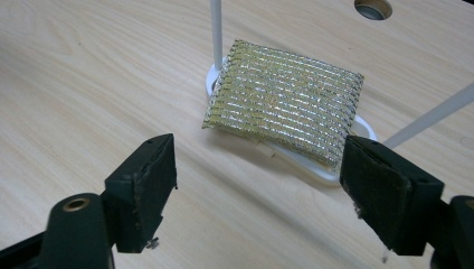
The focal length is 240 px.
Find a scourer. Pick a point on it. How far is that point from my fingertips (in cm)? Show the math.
Where the fingertips would meet: pixel (255, 148), depth ~ 11.2 cm
Scourer: pixel (283, 102), depth ~ 20.4 cm
Ahead = object depth - fingertip depth = 20.4 - 11.2 = 9.2 cm
Right of the fingertips ~ 3.0 cm
Down from the fingertips ~ -3.3 cm
Distance = sqrt(ahead**2 + right**2 + down**2) = sqrt(9.2**2 + 3.0**2 + (-3.3)**2) = 10.2 cm
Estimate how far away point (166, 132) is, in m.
0.235
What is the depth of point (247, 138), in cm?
23.4
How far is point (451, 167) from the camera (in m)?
0.229
